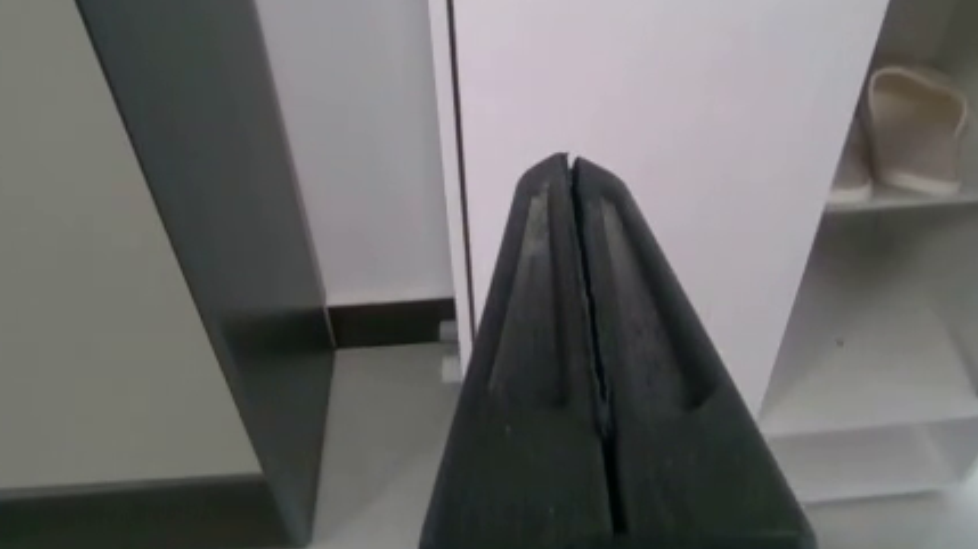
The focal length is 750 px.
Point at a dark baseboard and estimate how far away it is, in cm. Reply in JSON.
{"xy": [393, 322], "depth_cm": 68.7}
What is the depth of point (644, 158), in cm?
34.5
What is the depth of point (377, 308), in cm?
67.4
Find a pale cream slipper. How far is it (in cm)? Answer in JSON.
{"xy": [915, 103], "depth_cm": 50.1}
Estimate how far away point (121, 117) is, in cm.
31.4
